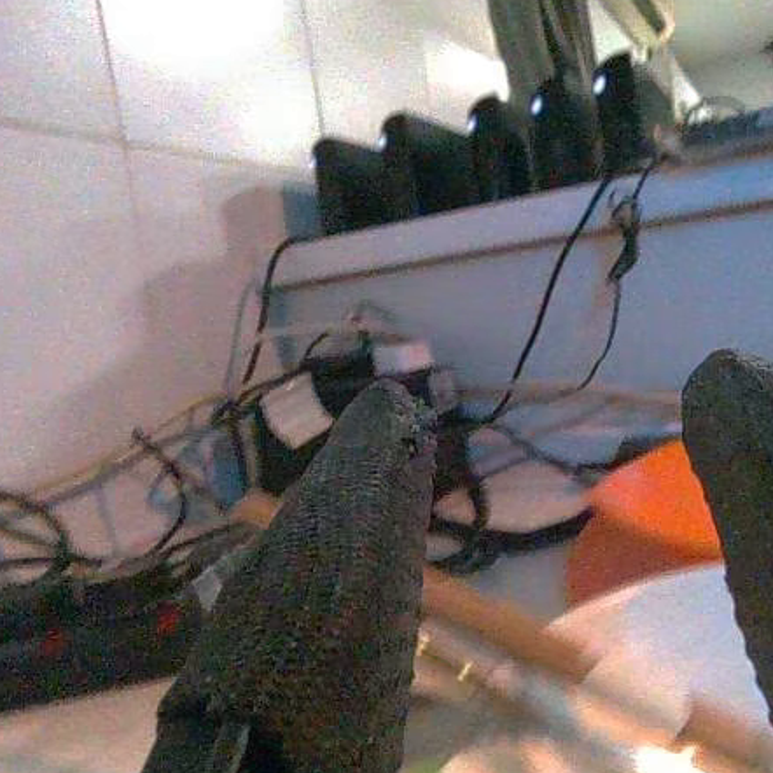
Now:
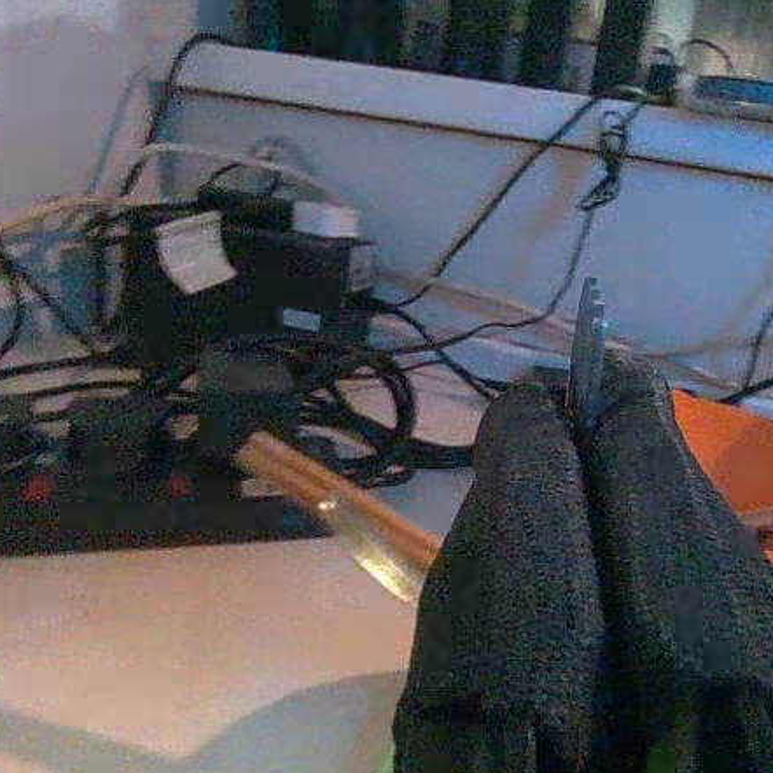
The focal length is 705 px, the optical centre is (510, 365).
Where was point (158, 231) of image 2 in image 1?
[263, 401]
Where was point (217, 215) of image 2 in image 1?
[309, 376]
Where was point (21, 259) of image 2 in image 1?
[178, 455]
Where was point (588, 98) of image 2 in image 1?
[598, 185]
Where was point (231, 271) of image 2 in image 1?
[330, 421]
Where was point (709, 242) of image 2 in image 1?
[753, 276]
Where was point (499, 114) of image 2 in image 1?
[527, 224]
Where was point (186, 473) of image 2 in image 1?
hidden
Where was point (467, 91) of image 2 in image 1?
[497, 215]
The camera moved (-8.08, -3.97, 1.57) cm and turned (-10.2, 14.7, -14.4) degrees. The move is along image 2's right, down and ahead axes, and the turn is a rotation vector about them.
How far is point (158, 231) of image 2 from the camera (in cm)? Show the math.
Match in image 1: (263, 401)
Lens distortion: small
Corrected for the turn = (263, 401) rotated by (10.2, -14.7, 14.4) degrees = (45, 174)
Shift in x = 45 - 158 = -113 px
Pixels from centre = 45 - 510 = -465 px
Depth = (focal length * move right - pixels from centre * move ahead) / shift = (705 * (-8.08) - (-465) * 1.57) / (-113) = (-5696.4 - (-730.05)) / (-113) = -4966.35 / (-113) = 44.0 cm
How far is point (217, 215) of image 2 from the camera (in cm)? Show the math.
Match in image 1: (309, 376)
Lens distortion: small
Corrected for the turn = (309, 376) rotated by (10.2, -14.7, 14.4) degrees = (109, 161)
Shift in x = 109 - 217 = -108 px
Pixels from centre = 109 - 510 = -401 px
Depth = (focal length * move right - pixels from centre * move ahead) / shift = (705 * (-8.08) - (-401) * 1.57) / (-108) = (-5696.4 - (-629.57)) / (-108) = -5066.83 / (-108) = 46.9 cm
